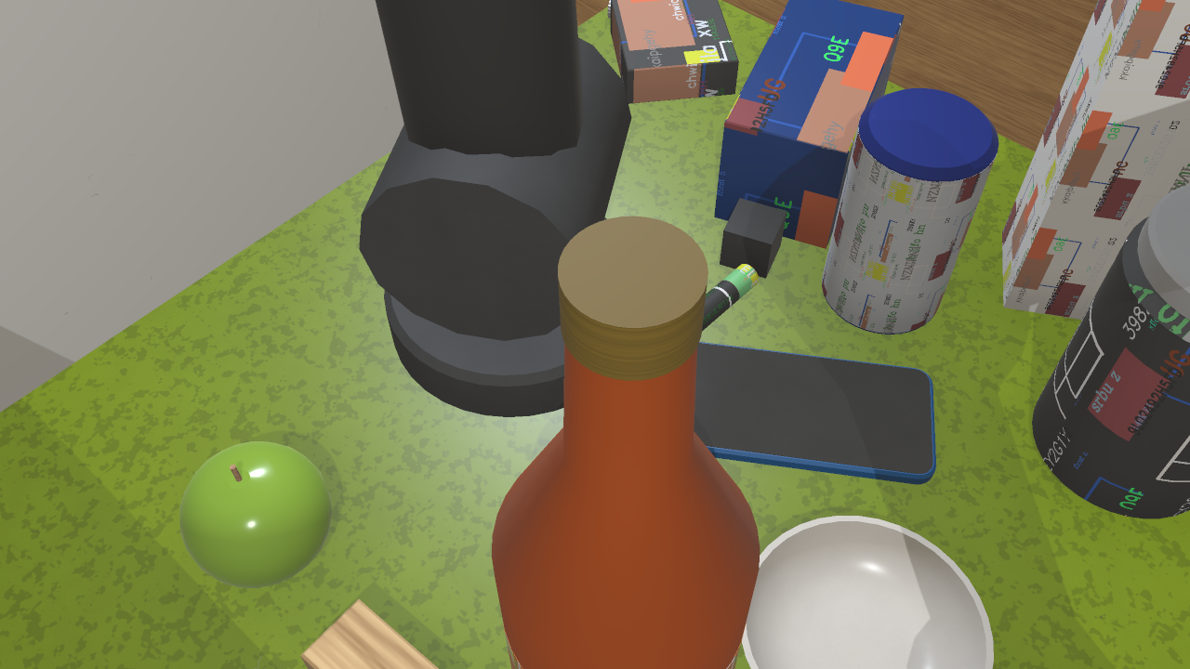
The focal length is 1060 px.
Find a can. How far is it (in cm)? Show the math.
Position in the image: (906, 207)
Edges: (856, 326), (945, 92)
Size in the image = sqrt((945 - 856)^2 + (326 - 92)^2) = 250 px
Actual size: about 13.1 cm
Distance from the camera = focal length * actual size / size in the image = 1060 * 13.1 / 250 = 55.5 cm
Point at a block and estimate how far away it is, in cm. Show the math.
Position in the image: (752, 236)
Edges: (744, 263), (761, 204)
Size in the image = sqrt((761 - 744)^2 + (263 - 204)^2) = 61 px
Actual size: about 3.5 cm
Distance from the camera = focal length * actual size / size in the image = 1060 * 3.5 / 61 = 60.8 cm
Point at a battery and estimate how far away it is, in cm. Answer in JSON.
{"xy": [728, 293], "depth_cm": 58.7}
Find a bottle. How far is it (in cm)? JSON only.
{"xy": [627, 478], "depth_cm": 24.4}
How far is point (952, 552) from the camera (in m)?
0.50
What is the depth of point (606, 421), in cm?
22.9
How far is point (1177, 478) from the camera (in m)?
0.48
